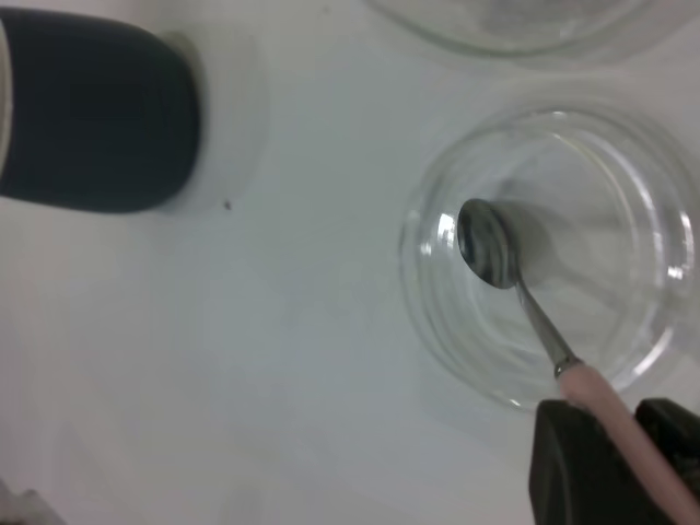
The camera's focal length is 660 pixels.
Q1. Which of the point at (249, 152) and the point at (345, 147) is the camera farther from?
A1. the point at (249, 152)

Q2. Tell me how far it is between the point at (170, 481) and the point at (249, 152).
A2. ~18.7 cm

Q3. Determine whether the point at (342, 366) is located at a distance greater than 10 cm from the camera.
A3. yep

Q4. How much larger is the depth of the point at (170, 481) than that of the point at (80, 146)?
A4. ~8.1 cm

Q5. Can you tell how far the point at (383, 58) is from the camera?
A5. ~24.5 cm

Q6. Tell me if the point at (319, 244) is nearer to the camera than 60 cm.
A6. yep

